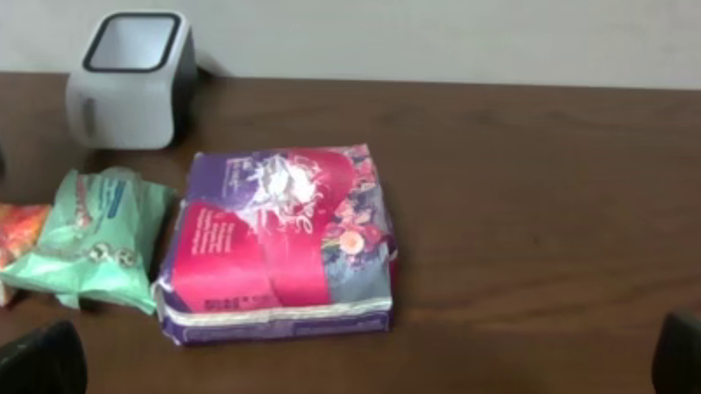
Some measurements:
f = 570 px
(1) To hold on to the scanner with a single half-width crop, which side should I cut away, right or left?
A) left
B) right
Solution: B) right
(2) Suppose the scanner stays put and the purple pack gets nudged toward it. Seen from the camera, does the purple pack slide left or right?
A) right
B) left
Solution: B) left
(3) With y measured upward from the image's bottom edge, is the y of the scanner greater than the y of the purple pack?
A) yes
B) no
Solution: A) yes
(4) Using a depth slice that isolates whichever of the scanner and the purple pack is nearer, would the slice exclude the purple pack?
A) yes
B) no
Solution: B) no
